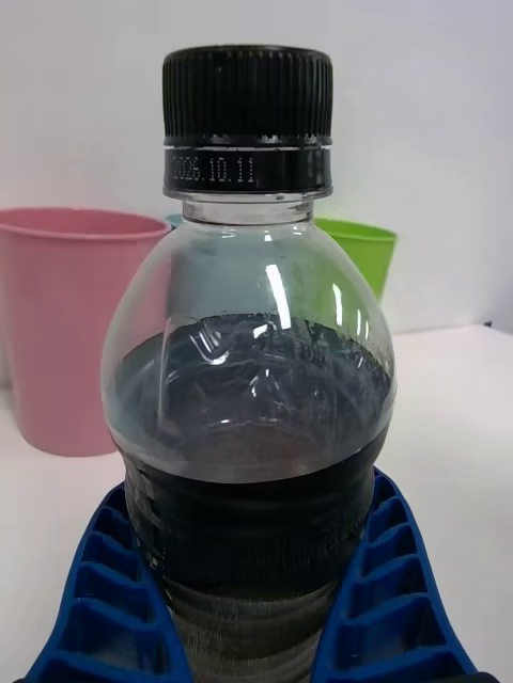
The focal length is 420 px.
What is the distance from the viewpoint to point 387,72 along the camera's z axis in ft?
1.934

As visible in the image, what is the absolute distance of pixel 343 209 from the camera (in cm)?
65.4

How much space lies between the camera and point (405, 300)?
80.8cm

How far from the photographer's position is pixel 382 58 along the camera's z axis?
57.8 centimetres

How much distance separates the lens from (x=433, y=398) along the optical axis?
61.5 cm

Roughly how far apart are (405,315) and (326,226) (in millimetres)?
295

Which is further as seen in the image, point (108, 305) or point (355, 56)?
point (355, 56)

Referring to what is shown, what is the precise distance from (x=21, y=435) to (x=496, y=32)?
872 millimetres

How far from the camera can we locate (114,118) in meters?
0.462

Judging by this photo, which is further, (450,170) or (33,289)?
(450,170)

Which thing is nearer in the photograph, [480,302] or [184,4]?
[184,4]

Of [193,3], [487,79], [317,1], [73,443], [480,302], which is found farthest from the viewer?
[480,302]

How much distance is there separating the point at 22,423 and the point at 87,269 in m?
0.190

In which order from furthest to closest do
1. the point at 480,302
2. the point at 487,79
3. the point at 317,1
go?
1. the point at 480,302
2. the point at 487,79
3. the point at 317,1

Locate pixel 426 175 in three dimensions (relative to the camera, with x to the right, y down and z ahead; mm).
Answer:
(289, -283, 702)

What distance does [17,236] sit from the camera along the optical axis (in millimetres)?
328

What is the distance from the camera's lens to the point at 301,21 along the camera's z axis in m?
0.512

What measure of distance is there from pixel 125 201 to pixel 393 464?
0.435 metres

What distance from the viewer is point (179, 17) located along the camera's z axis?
0.451m

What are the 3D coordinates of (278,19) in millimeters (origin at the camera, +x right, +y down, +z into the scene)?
(28, -389, 499)

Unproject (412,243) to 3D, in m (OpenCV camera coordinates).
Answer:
(0.283, -0.180, 0.754)

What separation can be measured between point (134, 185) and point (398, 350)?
532 millimetres

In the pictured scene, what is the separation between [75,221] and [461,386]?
1.952ft
